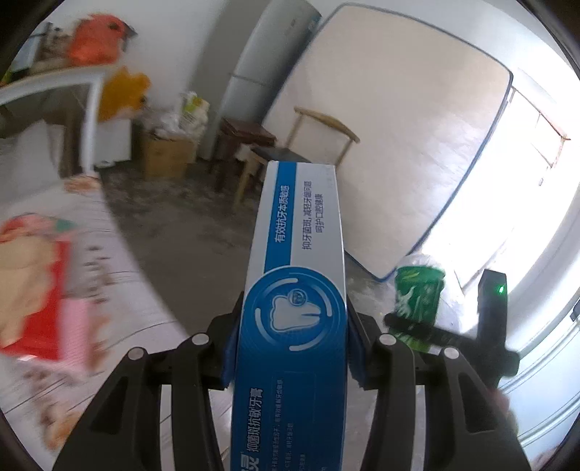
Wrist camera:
**Range to the leaning mattress @ (x=398, y=144)?
Options: 63.7 centimetres | 108.5 centimetres**
108.5 centimetres

**Range to the fridge @ (x=261, y=69)?
Options: 125.4 centimetres | 57.9 centimetres | 271.4 centimetres**
125.4 centimetres

**Range to the wooden chair @ (x=329, y=121)?
Options: 109.5 centimetres | 56.4 centimetres**
109.5 centimetres

**Range to the floral table @ (x=120, y=290)?
Options: 6.1 centimetres | 11.5 centimetres | 21.7 centimetres | 40.9 centimetres**
21.7 centimetres

**Range to the point at (x=343, y=132)?
Options: 110.1 centimetres | 213.9 centimetres | 415.5 centimetres**
110.1 centimetres

**Range to the point at (x=232, y=176)?
Options: 158.5 centimetres | 85.2 centimetres**
158.5 centimetres

**What's the distance from my viewpoint to the point at (x=310, y=430)?
Options: 15.8 centimetres | 10.3 centimetres | 6.7 centimetres**
6.7 centimetres

